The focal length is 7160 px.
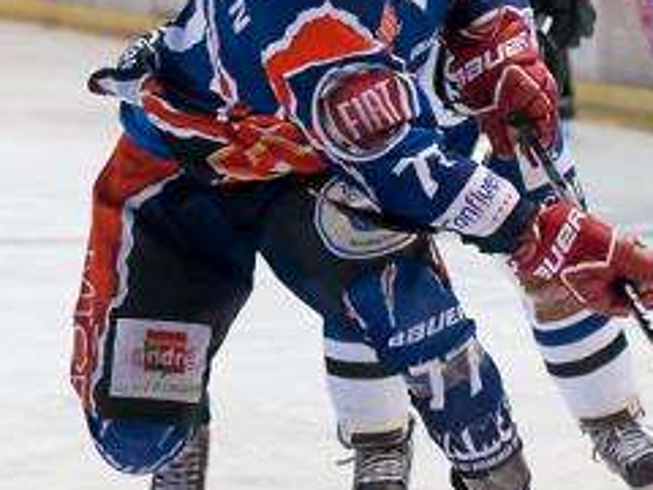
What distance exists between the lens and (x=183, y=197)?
30.9 ft

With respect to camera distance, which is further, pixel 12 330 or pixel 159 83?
pixel 12 330

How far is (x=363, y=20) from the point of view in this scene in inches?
333

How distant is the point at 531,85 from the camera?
9625 millimetres

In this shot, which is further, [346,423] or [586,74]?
[586,74]

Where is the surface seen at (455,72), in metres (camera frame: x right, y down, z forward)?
(0.18, -0.23, 9.70)

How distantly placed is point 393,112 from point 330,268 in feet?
2.17

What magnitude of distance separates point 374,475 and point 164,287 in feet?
2.78

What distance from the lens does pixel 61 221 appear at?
17812 mm

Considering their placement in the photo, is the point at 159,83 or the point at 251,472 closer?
the point at 159,83

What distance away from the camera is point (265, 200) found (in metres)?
9.22

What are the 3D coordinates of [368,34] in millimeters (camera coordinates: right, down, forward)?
(50, -248, 8430)

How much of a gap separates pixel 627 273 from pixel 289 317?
5.96 m

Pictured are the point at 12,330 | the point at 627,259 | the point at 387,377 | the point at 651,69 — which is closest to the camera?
the point at 627,259

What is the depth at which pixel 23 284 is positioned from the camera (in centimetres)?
1548

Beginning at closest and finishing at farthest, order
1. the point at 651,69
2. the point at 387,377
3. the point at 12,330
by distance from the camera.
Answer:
the point at 387,377 < the point at 12,330 < the point at 651,69

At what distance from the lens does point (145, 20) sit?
95.8ft

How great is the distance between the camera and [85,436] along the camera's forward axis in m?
11.8

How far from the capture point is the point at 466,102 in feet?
32.1

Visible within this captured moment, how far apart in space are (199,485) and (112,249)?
0.64 metres

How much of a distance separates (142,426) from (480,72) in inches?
26.8

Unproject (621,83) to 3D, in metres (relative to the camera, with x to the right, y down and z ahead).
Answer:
(0.98, -0.54, 23.72)

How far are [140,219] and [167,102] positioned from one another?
1.14ft
